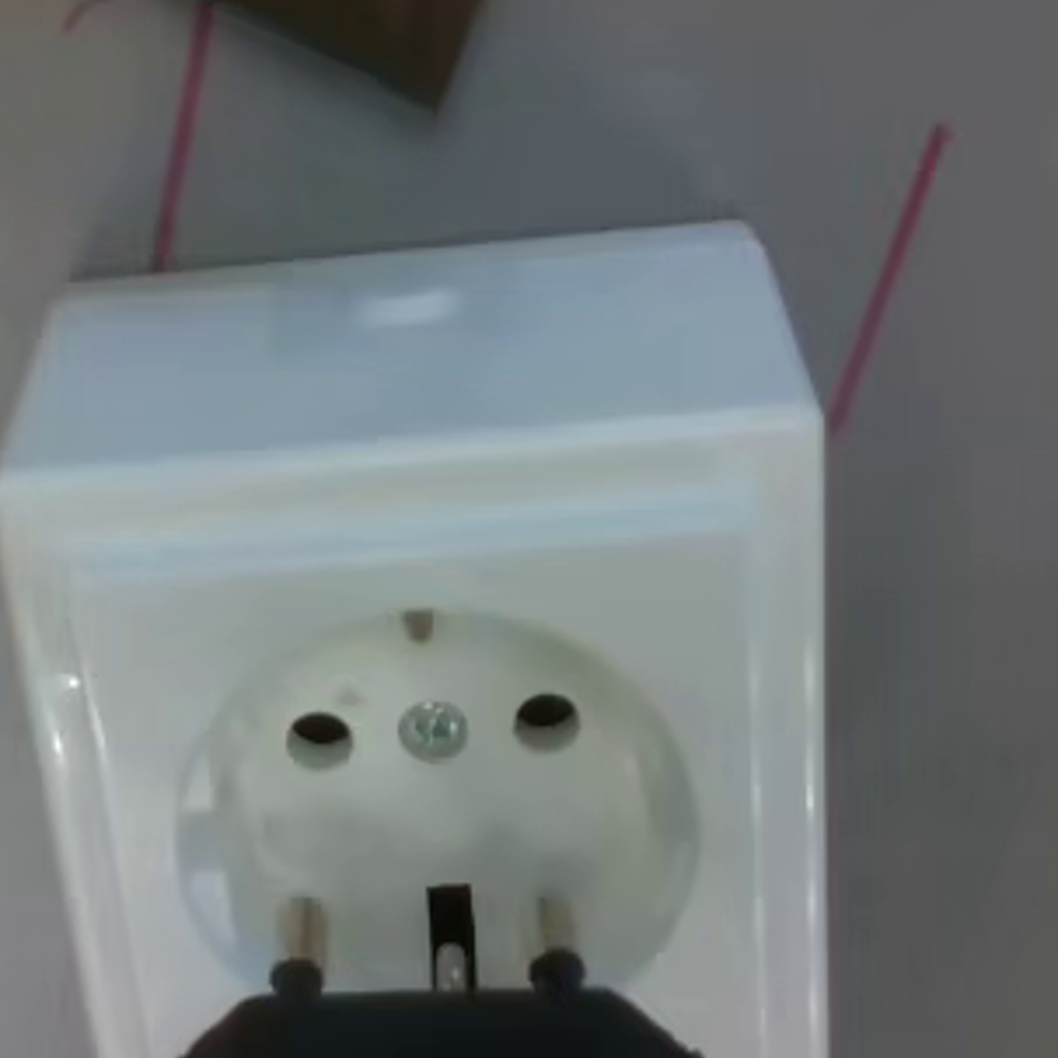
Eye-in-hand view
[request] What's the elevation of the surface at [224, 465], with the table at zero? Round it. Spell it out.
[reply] five centimetres
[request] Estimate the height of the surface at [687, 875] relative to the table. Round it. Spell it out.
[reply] five centimetres
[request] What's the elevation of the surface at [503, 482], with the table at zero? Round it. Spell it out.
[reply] five centimetres
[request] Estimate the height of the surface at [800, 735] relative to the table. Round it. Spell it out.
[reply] five centimetres
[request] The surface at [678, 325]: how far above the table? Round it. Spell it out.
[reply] three centimetres
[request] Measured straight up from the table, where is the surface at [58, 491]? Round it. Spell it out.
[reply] five centimetres
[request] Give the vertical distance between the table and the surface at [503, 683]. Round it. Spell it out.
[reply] four centimetres
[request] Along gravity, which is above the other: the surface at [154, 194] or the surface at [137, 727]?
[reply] the surface at [137, 727]
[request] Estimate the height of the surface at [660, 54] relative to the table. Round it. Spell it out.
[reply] zero centimetres
